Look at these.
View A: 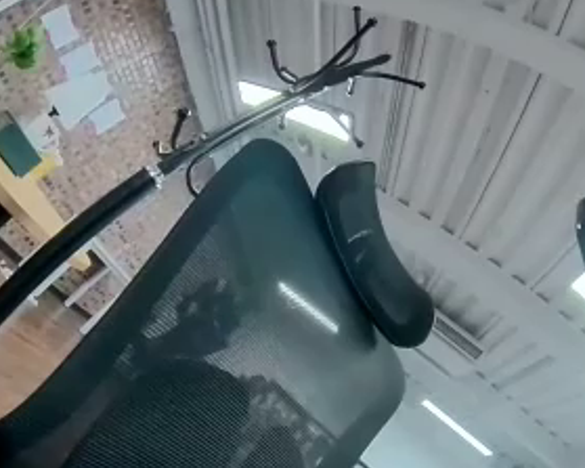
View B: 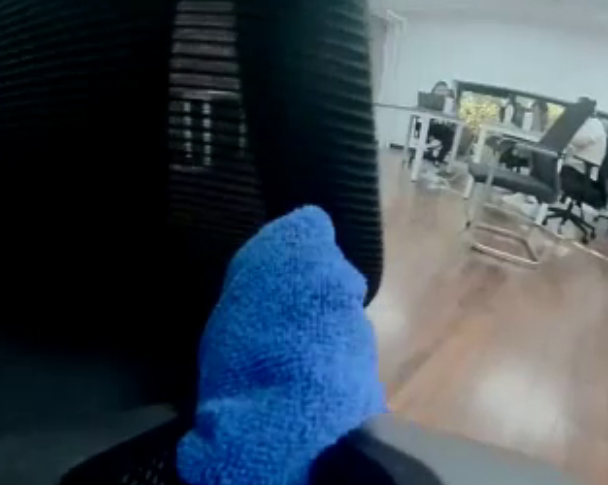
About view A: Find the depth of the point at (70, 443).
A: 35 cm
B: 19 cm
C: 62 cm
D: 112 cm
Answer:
B
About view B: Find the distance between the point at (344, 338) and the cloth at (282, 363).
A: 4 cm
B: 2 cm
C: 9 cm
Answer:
B
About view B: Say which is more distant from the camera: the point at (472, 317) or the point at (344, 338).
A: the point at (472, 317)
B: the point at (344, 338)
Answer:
A
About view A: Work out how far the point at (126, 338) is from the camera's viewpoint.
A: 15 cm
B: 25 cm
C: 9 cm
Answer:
B
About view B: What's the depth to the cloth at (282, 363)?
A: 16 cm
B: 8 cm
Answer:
B
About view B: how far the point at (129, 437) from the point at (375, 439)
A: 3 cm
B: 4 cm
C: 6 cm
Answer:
C
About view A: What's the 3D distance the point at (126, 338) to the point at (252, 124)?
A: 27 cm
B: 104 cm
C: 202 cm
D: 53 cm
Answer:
D
